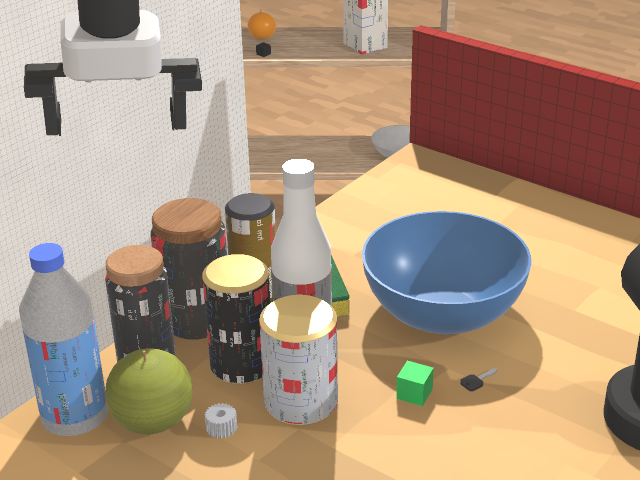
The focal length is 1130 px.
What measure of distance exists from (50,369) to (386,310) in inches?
15.36

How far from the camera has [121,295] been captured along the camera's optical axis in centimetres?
109.5

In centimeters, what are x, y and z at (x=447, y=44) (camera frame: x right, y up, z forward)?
(17.0, 26.1, 150.5)

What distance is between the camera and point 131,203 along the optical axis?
1656 mm

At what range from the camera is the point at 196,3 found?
1.629 metres

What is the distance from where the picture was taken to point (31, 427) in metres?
1.110

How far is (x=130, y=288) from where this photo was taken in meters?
1.093

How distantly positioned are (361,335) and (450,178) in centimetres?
36.6

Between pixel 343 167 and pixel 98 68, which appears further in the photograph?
pixel 343 167

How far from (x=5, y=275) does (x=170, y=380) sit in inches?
20.74

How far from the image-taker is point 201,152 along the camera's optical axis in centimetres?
174.7

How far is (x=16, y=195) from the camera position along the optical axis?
4.833ft

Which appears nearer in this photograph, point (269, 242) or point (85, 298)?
point (85, 298)

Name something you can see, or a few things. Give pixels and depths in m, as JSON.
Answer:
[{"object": "jar", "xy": [139, 300], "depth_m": 1.097}, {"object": "bowl", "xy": [446, 270], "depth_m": 1.301}]

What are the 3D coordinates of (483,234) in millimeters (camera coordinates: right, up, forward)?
(187, 6, 1288)

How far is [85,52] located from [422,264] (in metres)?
0.633

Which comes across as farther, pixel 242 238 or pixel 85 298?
pixel 242 238

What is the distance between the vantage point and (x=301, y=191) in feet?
3.507
